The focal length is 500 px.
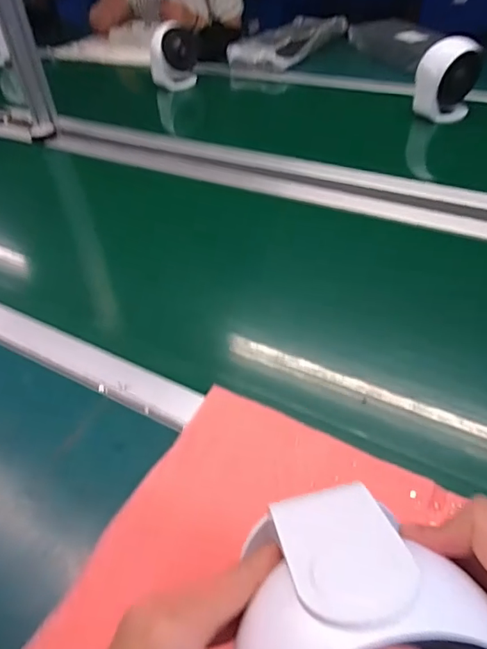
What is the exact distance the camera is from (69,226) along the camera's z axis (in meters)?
1.295

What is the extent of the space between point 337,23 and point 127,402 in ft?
4.515

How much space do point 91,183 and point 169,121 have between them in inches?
11.30

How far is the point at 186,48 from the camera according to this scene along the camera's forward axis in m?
1.229

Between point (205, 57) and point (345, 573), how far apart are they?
4.949ft

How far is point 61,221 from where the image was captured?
129.5 cm

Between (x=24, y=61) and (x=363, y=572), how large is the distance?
112.9 centimetres

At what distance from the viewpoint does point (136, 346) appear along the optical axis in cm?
130.6

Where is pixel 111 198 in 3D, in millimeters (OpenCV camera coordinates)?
(-319, -307, 1206)

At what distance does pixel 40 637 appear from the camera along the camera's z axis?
1.120 ft

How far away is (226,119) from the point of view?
1.526m

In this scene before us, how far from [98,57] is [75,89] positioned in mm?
126

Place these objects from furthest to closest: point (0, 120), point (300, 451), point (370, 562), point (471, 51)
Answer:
point (0, 120) > point (471, 51) > point (300, 451) > point (370, 562)

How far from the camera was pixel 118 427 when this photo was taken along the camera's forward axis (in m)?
0.494

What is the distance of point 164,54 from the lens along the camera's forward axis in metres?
1.201

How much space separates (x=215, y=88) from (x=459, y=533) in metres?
1.485

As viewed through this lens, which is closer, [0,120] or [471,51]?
[471,51]

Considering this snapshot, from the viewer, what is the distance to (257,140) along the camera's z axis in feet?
5.138

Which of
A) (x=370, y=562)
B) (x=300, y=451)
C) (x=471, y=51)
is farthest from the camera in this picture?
(x=471, y=51)

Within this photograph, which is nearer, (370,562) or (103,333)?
(370,562)

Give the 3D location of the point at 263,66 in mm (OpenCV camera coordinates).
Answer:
(50, -664, 1280)

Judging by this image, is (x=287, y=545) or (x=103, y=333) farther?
(x=103, y=333)

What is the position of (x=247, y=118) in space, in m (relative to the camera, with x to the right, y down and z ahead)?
(0.013, -0.632, 1.525)
